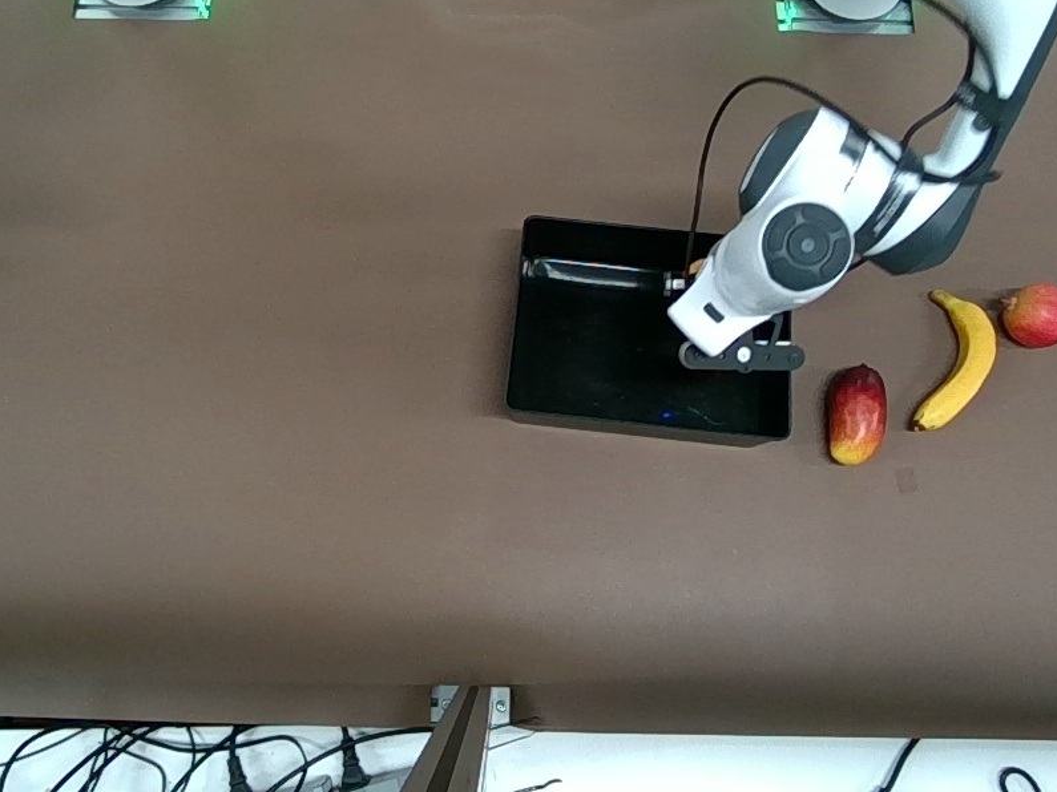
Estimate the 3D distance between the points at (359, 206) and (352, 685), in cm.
59.2
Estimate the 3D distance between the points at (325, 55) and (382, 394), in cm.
50.8
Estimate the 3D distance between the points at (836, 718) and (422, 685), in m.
0.46
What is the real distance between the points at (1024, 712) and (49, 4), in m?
1.55
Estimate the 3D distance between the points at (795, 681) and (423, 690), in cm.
41.7
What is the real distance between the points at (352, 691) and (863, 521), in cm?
62.4
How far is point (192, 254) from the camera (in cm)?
114.1
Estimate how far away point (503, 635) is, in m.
0.98
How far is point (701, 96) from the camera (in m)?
1.22
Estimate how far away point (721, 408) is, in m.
1.07
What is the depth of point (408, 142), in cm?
119.3
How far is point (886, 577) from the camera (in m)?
1.01
